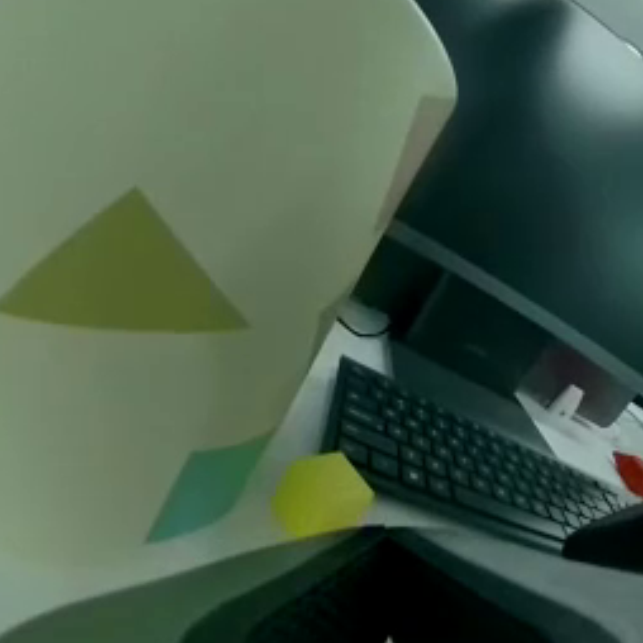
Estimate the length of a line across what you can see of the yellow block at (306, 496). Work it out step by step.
Actual span ~ 4.3 cm
Edges: (271, 504), (365, 484)
Span in pixels = sqrt((365 - 271)**2 + (504 - 484)**2) = 96 px
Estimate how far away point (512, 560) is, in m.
0.077
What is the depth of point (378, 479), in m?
0.206
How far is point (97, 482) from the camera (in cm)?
8.4
